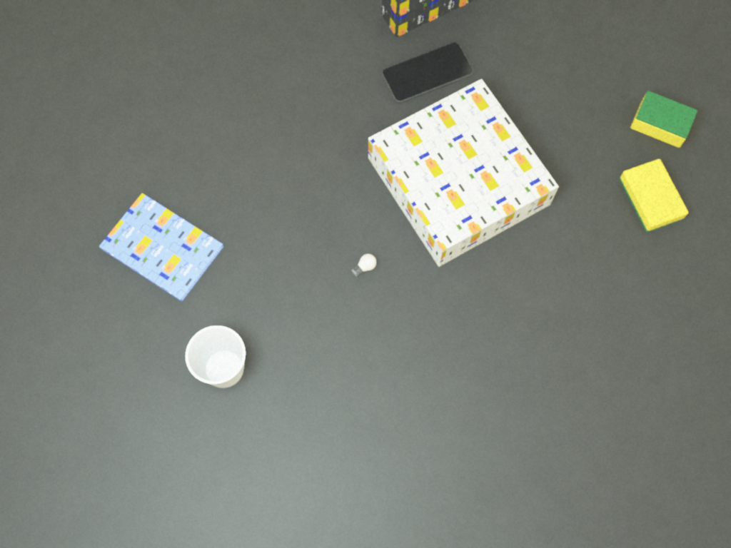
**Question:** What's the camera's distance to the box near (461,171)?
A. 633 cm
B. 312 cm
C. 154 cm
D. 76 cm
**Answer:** C

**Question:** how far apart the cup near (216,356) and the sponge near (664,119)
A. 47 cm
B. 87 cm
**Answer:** B

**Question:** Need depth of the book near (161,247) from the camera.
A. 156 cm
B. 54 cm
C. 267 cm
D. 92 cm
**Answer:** A

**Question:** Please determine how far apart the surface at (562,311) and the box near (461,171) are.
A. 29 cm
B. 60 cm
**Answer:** A

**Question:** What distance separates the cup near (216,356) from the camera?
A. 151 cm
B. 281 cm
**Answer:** A

